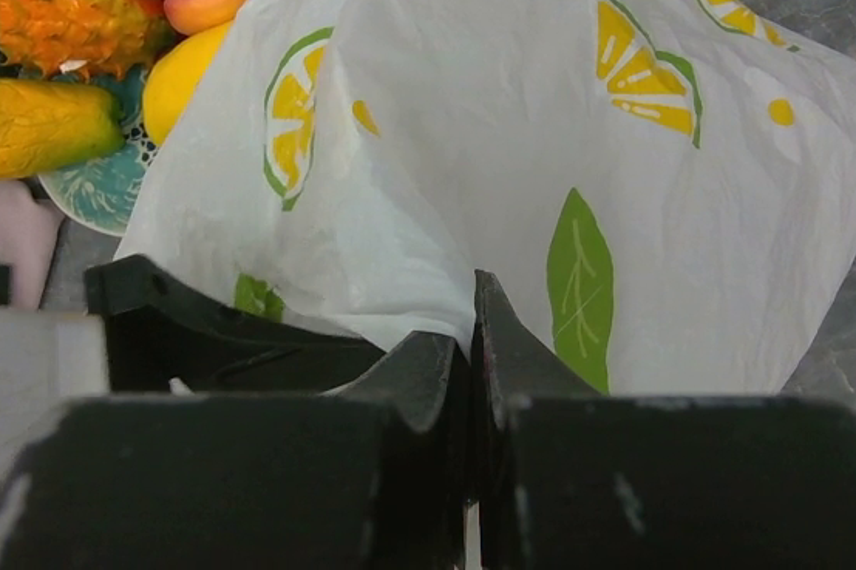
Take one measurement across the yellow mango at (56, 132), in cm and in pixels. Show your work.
Real span ~ 5.2 cm
Opposite edges: (56, 82), (56, 167)
Apparent span = 167 - 82 = 85 px
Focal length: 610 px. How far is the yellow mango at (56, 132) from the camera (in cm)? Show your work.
Depth = focal length * real span / apparent span = 610 * 5.2 / 85 = 37.3 cm
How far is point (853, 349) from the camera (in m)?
0.317
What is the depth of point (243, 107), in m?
0.239
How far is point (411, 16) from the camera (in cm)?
18.8
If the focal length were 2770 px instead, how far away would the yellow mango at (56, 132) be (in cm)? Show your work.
Depth = focal length * real span / apparent span = 2770 * 5.2 / 85 = 169.5 cm
